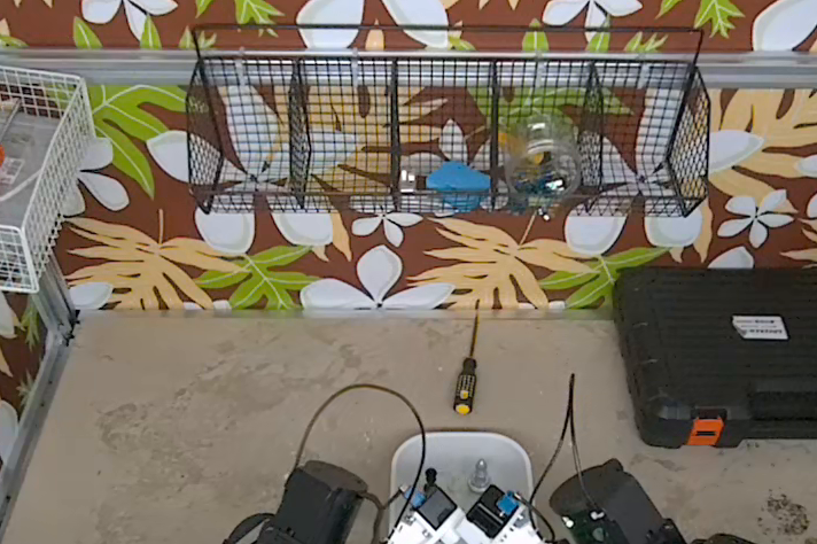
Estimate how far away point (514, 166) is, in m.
0.957
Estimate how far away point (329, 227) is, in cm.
115.7
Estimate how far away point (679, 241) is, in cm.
118.5
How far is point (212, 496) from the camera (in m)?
1.038
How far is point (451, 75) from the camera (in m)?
0.946
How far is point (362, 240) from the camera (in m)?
1.172
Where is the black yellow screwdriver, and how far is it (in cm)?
(467, 382), 112.5 cm
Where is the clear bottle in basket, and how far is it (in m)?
(550, 137), 0.935 m
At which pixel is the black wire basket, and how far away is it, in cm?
(321, 119), 99.7 cm
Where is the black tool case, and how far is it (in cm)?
(734, 357), 111.1 cm
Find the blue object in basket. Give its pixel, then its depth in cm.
(461, 185), 96.3 cm
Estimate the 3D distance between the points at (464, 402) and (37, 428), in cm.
58.6
